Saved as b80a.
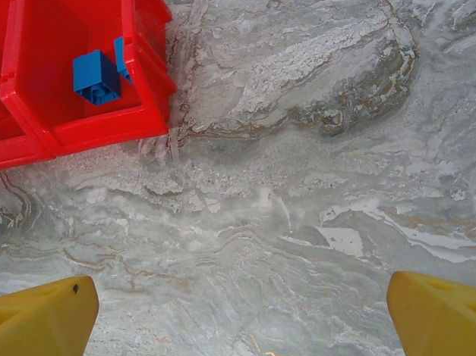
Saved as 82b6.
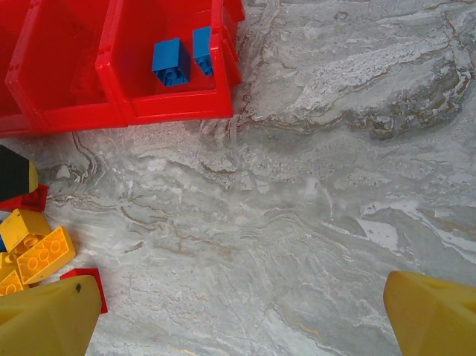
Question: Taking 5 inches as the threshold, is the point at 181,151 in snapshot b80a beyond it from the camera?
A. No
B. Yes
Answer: B

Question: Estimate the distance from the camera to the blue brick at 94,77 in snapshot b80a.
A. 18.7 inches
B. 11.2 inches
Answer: B

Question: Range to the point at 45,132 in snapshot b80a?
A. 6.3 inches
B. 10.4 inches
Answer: B

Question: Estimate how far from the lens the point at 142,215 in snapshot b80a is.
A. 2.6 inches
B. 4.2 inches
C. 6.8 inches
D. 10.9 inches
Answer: D

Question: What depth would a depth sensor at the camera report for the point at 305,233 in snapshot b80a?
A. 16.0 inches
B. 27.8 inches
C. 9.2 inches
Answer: C

